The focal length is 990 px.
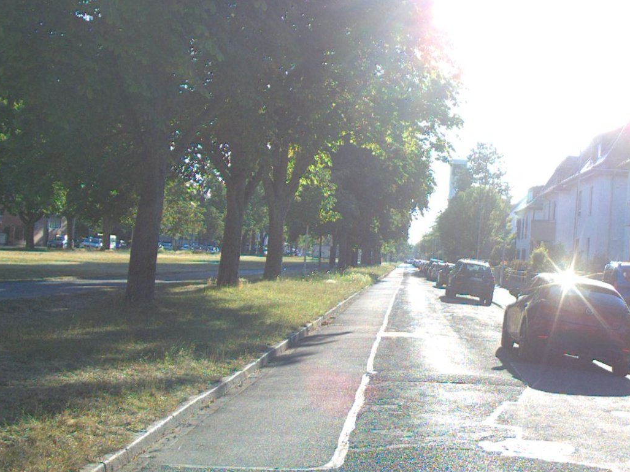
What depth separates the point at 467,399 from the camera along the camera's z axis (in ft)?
35.9

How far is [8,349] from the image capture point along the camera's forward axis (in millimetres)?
11677

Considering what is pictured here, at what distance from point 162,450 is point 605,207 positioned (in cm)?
5461

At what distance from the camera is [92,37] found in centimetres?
1459

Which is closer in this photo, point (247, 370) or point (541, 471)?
point (541, 471)

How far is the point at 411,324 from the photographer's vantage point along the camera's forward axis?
79.2 feet

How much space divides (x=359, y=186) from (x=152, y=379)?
57746 millimetres

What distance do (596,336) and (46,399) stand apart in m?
9.27

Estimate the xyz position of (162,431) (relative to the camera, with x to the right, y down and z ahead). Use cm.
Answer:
(-131, 161, 868)

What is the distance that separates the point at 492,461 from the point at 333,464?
1227mm

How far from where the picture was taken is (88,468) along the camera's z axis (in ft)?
22.7

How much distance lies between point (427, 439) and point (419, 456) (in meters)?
0.79

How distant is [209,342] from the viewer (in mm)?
14629

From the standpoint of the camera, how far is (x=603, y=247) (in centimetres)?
5924

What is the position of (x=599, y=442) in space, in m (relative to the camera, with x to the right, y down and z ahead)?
(2.50, 1.74, 8.50)

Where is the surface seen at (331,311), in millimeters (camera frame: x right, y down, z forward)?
(461, 1986, 27473)

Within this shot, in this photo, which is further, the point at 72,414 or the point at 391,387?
the point at 391,387

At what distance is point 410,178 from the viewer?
260 ft

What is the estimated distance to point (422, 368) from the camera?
13870 mm

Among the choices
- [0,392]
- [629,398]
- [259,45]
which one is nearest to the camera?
[0,392]

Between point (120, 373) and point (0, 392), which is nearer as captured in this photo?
point (0, 392)

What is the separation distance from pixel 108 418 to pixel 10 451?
1.49m

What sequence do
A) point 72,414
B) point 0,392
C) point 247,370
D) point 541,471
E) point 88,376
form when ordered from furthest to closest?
point 247,370 > point 88,376 > point 0,392 > point 72,414 > point 541,471
